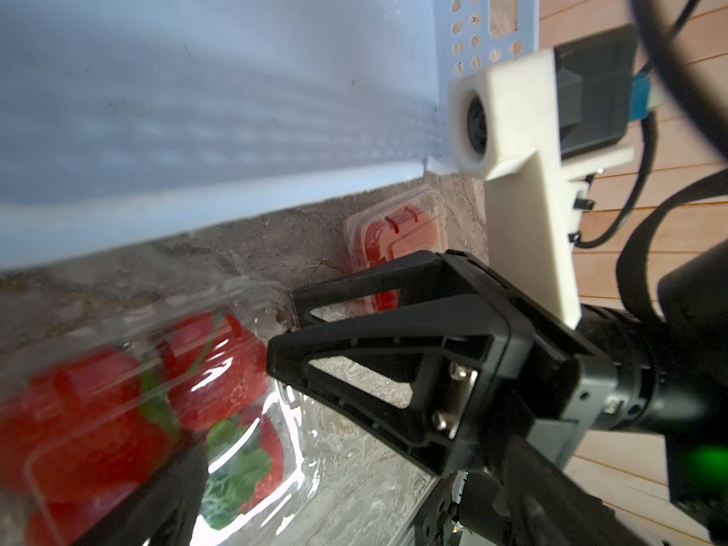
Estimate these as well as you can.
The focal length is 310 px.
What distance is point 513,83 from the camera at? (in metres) The camera is 0.098 m from point 513,83.
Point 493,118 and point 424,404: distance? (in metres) Approximately 0.099 m.
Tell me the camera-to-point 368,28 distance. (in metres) It's roughly 0.209 m from the lens.
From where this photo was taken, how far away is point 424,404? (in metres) Maybe 0.123 m.
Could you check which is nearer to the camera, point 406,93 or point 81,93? Point 81,93, by the look of it.
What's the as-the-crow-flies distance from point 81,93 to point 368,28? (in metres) They're about 0.176 m apart.
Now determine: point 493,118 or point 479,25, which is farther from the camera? I think point 479,25.
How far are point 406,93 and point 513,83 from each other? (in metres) 0.172 m
